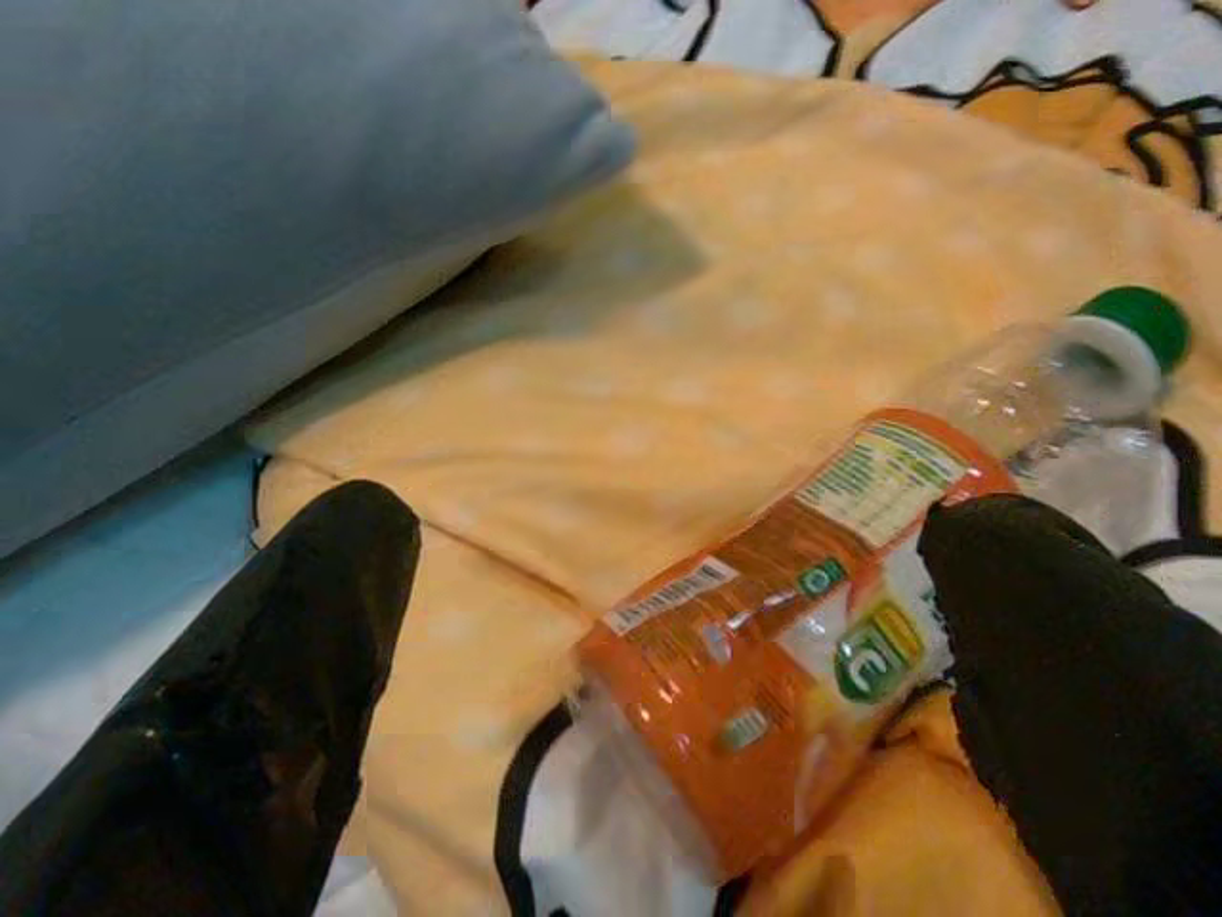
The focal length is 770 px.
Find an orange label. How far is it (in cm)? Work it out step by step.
Position in the image: (757, 663)
Edges: (751, 524), (891, 710)
Span in the image = sqrt((891 - 751)**2 + (710 - 524)**2) = 233 px
Physical span ~ 4.6 cm
Distance from the camera = focal length * physical span / span in the image = 770 * 4.6 / 233 = 15.2 cm
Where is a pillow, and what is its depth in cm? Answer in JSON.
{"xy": [239, 180], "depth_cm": 17.7}
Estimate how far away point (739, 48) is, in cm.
33.3
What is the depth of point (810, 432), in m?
0.202
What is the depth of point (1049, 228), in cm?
22.5
